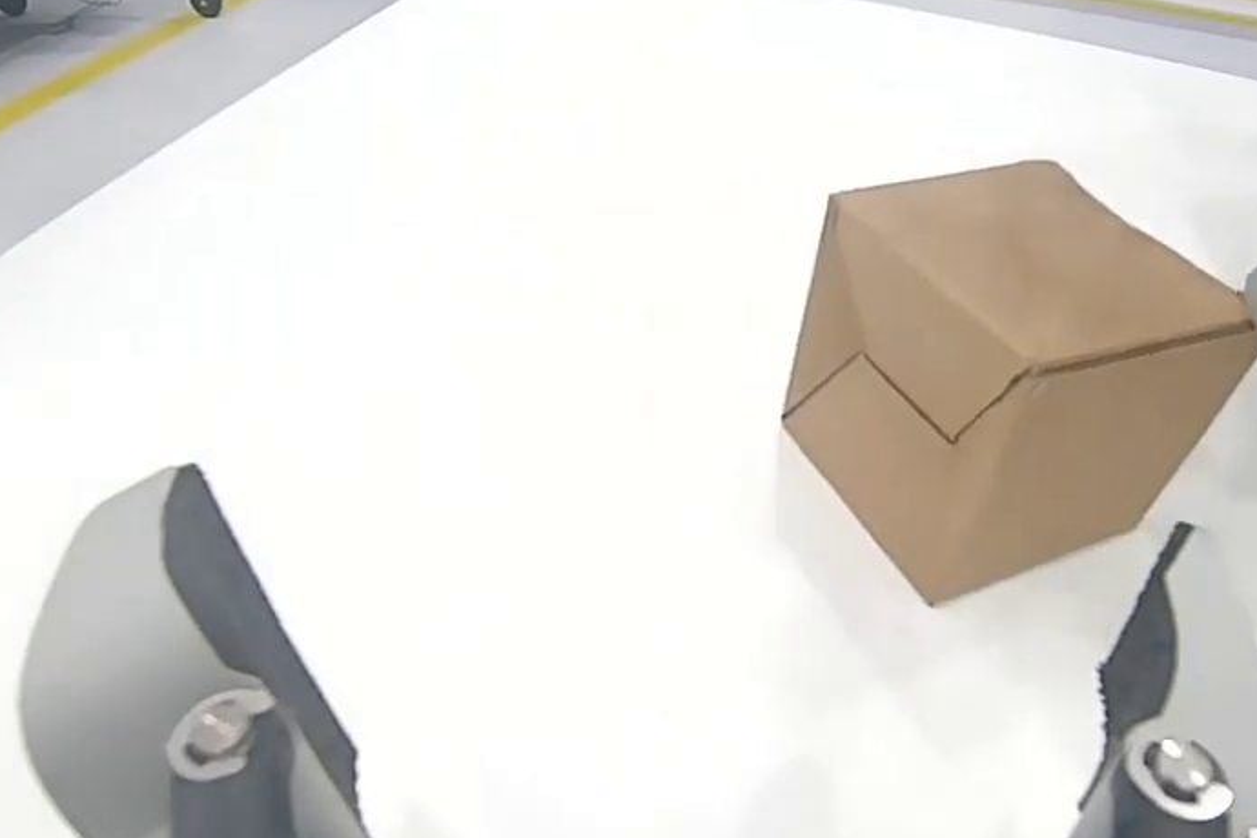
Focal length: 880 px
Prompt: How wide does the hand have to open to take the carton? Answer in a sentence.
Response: In reality, the carton is 11.9 cm wide.

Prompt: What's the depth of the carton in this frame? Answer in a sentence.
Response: The image puts the carton at a depth of 19.2 cm.

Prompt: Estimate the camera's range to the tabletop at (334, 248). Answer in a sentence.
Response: Looking through the camera, the tabletop is about 33.3 cm away.

